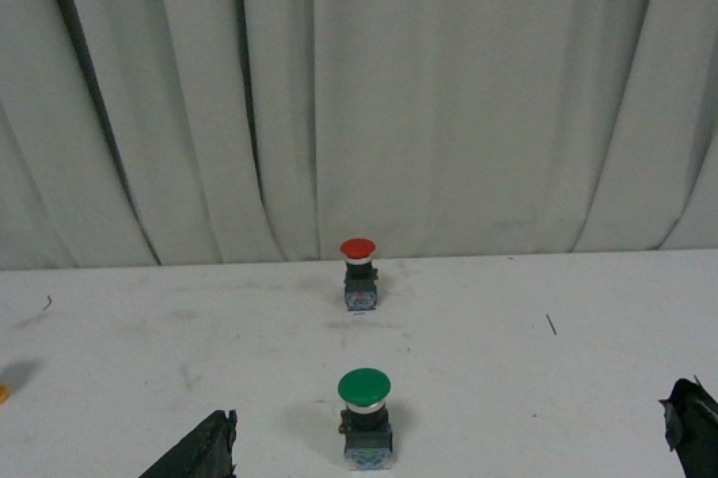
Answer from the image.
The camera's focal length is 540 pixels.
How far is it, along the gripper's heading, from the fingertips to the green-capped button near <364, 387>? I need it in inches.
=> Something like 8.8 in.
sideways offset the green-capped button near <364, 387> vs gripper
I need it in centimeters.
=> From here, 2.5 cm to the left.
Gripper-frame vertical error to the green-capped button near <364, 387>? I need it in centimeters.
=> You'd move 18.3 cm down.
